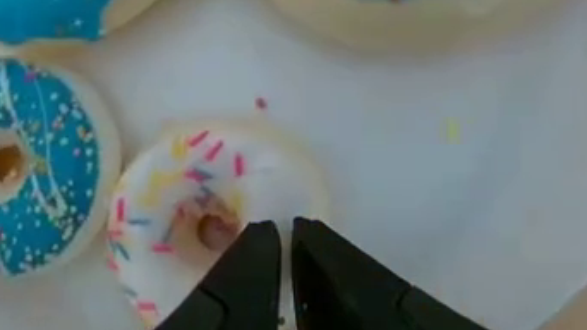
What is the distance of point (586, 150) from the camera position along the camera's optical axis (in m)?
0.12

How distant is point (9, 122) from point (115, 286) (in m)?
0.04

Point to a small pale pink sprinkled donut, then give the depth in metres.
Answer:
(208, 193), 0.111 metres

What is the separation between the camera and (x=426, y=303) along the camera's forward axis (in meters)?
0.07

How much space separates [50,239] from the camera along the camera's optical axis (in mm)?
111

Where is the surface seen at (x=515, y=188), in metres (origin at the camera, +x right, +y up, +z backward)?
(0.045, -0.005, -0.121)

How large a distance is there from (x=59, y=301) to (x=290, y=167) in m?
0.06

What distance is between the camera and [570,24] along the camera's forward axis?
0.390 feet

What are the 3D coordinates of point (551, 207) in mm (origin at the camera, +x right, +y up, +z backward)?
(52, -8, -119)

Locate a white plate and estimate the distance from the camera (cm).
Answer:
(498, 116), 11.9 cm

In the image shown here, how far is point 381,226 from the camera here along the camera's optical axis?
4.76 inches

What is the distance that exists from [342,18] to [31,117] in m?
0.07

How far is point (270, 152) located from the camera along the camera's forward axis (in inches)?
4.40

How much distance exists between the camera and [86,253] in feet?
0.39

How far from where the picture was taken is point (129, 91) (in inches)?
4.73
